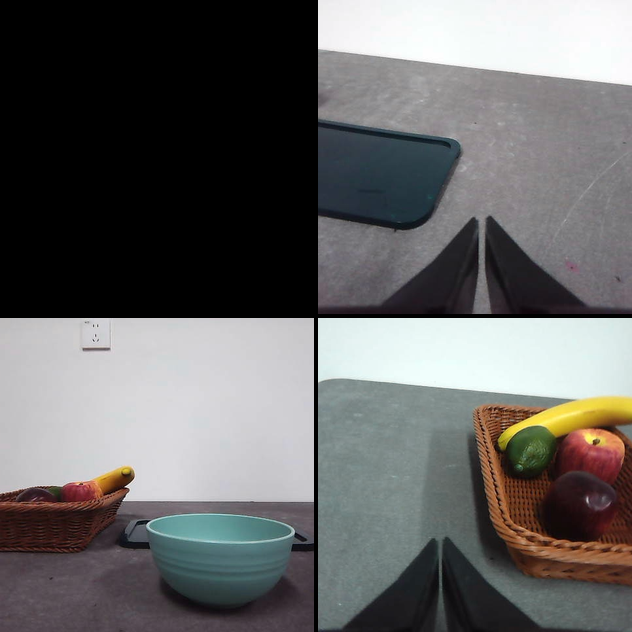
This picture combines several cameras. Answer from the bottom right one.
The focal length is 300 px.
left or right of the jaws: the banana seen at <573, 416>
Right!
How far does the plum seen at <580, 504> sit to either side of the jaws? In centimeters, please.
11.7 cm to the right to line up with the plum seen at <580, 504>.
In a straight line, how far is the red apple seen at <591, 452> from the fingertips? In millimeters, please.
257 mm, roughly.
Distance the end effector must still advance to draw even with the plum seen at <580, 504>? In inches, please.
It's 4.9 in.
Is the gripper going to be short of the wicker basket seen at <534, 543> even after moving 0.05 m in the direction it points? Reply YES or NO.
YES
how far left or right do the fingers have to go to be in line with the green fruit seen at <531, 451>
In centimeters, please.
Around 10.4 cm to the right.
